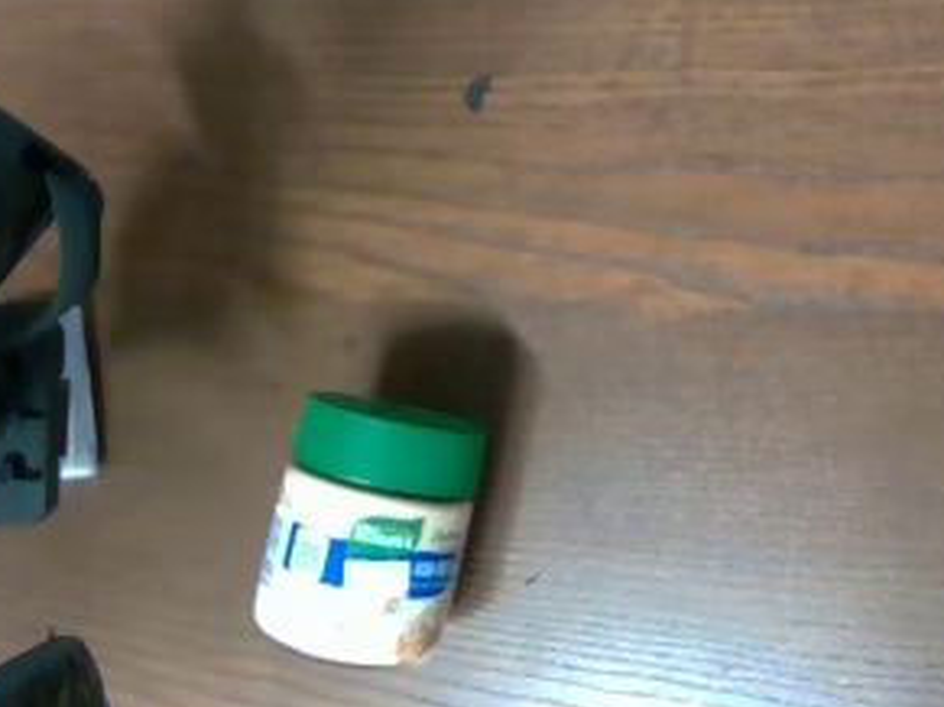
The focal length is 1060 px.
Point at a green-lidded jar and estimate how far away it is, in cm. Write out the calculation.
Position in the image: (387, 458)
Edge pixels: (278, 510), (458, 553)
Size in pixels = sqrt((458 - 278)^2 + (553 - 510)^2) = 185 px
Actual size: about 6.2 cm
Distance from the camera = focal length * actual size / size in pixels = 1060 * 6.2 / 185 = 35.5 cm
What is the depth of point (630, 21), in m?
0.402
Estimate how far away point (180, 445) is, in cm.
44.5
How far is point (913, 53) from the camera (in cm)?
37.2
